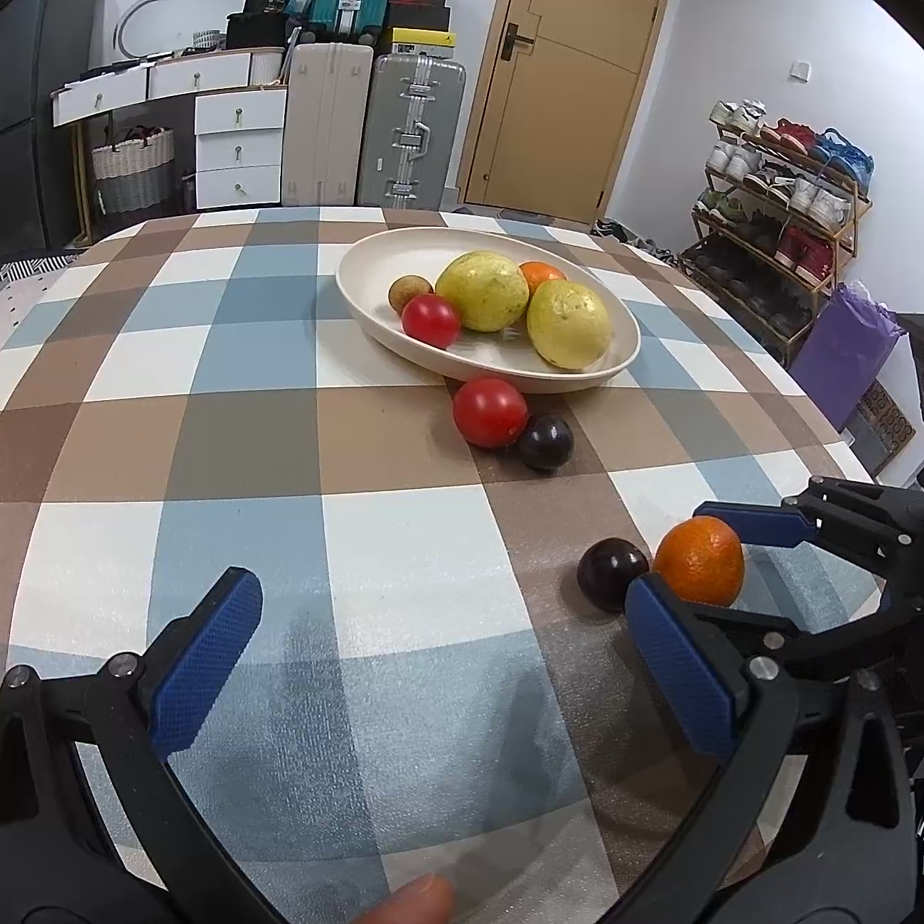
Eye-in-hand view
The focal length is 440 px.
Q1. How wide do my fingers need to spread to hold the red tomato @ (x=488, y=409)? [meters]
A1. About 0.032 meters

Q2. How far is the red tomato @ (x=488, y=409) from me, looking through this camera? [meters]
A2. About 0.180 meters

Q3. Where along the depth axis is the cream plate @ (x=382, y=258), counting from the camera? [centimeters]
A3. About 29.0 centimeters

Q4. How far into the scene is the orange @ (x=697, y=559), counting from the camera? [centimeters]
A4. About 13.5 centimeters

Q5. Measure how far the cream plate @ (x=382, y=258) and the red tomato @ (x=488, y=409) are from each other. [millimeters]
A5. About 174 millimeters

